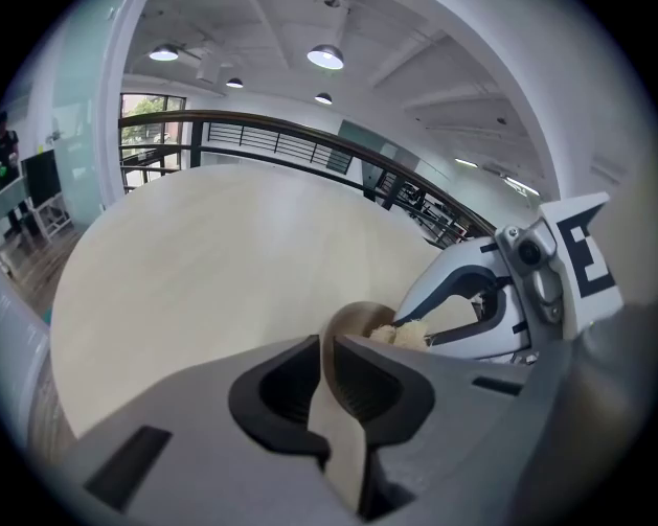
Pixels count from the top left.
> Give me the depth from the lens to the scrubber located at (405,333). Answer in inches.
4.5 inches.
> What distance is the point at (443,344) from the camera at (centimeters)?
10.2 centimeters.
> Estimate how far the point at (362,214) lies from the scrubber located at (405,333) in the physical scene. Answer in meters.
0.474 meters.
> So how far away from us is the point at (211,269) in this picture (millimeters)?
185 millimeters.
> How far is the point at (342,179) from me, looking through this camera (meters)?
0.916 meters.
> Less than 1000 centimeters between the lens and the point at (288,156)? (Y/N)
Y.
